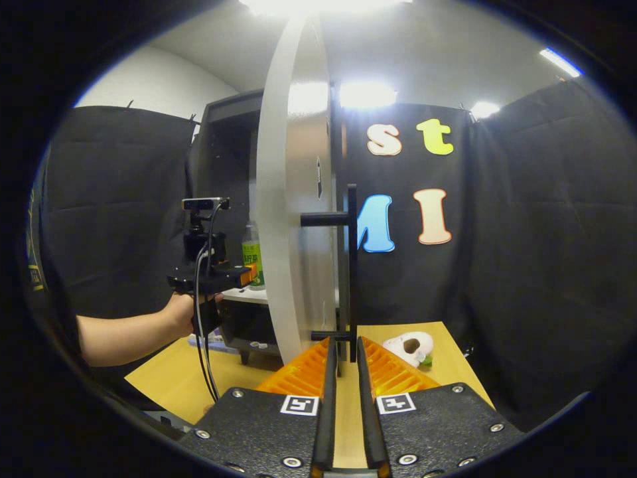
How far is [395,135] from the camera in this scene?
94.7 centimetres

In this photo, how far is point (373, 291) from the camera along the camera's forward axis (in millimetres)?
902

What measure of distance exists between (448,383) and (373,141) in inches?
47.41

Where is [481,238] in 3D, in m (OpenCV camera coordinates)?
(0.736, -0.007, 0.757)

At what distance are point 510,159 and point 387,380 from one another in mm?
1071

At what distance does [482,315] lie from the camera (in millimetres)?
682

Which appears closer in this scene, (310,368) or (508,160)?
(310,368)

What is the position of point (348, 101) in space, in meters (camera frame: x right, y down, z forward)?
(0.153, -0.947, 1.026)

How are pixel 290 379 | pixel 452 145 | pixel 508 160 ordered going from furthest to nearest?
pixel 452 145 → pixel 508 160 → pixel 290 379

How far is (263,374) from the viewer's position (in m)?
0.495

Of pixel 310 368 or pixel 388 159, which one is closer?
pixel 310 368

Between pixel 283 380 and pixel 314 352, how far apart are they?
36 mm

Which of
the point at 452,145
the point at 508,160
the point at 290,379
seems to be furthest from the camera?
the point at 452,145

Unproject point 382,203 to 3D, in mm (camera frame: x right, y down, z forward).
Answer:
(290, -186, 926)

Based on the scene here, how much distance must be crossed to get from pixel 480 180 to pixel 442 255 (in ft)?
1.564

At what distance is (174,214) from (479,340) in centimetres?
153.7

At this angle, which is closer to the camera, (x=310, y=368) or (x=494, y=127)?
(x=310, y=368)

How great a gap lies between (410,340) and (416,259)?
1.540ft

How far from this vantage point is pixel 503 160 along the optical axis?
24.45 inches

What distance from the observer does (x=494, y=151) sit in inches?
26.50

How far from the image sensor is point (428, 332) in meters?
0.655

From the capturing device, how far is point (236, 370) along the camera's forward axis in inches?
19.64

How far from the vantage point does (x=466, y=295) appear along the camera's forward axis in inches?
31.54
